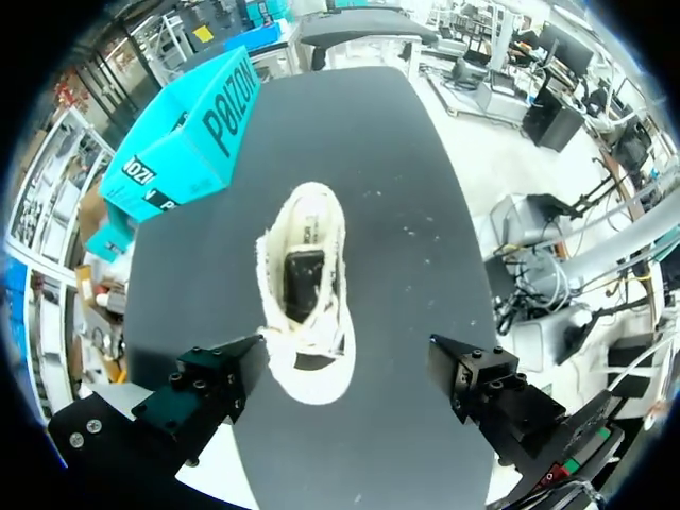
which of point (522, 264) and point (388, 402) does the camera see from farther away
Point (522, 264)
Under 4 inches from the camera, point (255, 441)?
No
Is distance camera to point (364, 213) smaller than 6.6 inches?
No
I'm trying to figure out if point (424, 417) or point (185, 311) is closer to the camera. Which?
Point (424, 417)
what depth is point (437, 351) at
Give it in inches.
~4 inches
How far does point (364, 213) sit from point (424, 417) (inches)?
~11 inches
